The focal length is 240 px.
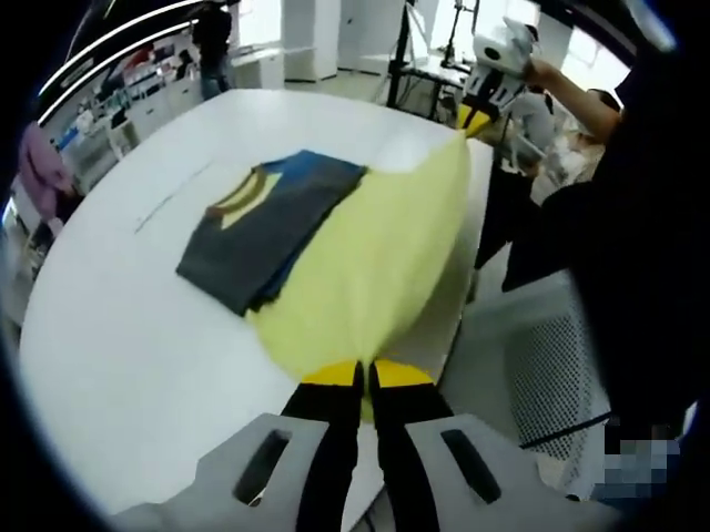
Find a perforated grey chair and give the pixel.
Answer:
(555, 377)

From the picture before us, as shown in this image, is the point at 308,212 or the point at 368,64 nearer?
the point at 308,212

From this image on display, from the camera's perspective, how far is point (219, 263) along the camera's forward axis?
0.896 ft

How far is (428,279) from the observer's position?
154 millimetres

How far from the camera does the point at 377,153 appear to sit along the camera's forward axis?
45.9cm

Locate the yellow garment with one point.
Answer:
(372, 261)

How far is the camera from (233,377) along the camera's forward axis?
0.679 feet

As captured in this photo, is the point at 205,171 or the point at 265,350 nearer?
the point at 265,350

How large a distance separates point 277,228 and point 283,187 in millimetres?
97

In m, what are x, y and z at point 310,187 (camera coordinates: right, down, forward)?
(-0.090, -0.119, 0.366)

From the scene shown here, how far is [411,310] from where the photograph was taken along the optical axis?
14.1 centimetres

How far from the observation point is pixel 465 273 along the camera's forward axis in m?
0.315

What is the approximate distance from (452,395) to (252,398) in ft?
0.695

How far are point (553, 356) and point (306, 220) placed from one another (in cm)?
33.6

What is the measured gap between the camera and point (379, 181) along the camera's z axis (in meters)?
0.396

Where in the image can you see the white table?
[122,333]

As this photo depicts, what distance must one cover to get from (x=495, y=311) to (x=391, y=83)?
0.897 m

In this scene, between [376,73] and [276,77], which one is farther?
[376,73]

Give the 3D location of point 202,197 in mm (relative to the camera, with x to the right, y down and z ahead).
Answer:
(-305, -118, 353)

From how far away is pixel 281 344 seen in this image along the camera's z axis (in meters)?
0.236
